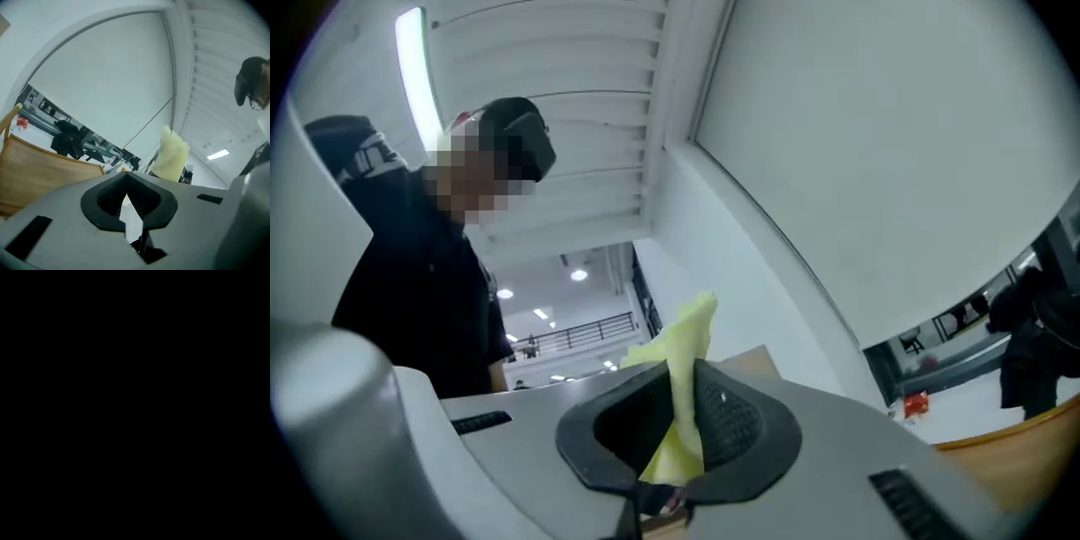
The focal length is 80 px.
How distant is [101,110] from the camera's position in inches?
33.86

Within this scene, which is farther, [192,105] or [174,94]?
[192,105]

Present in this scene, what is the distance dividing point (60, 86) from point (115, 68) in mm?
562

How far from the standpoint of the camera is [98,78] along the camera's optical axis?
2.046 ft

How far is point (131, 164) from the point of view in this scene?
8.290 ft

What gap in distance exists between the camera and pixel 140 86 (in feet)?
3.327

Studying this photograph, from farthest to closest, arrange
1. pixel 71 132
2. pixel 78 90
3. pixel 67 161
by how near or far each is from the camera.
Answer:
1. pixel 71 132
2. pixel 78 90
3. pixel 67 161

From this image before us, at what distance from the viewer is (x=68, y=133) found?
2.513 feet

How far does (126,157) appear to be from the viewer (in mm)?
2401

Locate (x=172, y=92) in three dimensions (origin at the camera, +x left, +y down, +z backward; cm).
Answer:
(-90.8, -97.5, -169.0)

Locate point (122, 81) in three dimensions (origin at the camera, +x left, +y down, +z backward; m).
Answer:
(0.134, -0.623, -0.799)

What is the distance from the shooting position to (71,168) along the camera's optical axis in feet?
1.166

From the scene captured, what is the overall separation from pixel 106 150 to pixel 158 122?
1.512 m

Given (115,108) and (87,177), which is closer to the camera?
(87,177)

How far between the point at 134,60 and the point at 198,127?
2.740 metres

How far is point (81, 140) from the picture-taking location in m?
0.914

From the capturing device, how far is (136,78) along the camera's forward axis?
893 mm

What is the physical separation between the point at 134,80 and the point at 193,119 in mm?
2348

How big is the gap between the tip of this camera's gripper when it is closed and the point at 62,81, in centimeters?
83.7

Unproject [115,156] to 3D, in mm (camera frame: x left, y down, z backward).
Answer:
(366, 427, -1478)

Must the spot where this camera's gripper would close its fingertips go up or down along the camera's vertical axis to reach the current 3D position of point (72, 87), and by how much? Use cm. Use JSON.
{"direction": "up", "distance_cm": 48.4}

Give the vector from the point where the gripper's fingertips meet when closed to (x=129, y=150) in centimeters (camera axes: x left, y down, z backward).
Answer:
(11.2, 33.3, -182.7)

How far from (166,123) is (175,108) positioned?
22.18 inches

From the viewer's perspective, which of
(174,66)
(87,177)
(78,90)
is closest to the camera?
(87,177)

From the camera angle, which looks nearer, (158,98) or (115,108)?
(115,108)

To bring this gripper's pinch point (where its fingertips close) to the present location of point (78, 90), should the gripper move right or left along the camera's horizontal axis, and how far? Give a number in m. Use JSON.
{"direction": "left", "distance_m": 0.506}

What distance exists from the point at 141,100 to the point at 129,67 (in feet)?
1.714
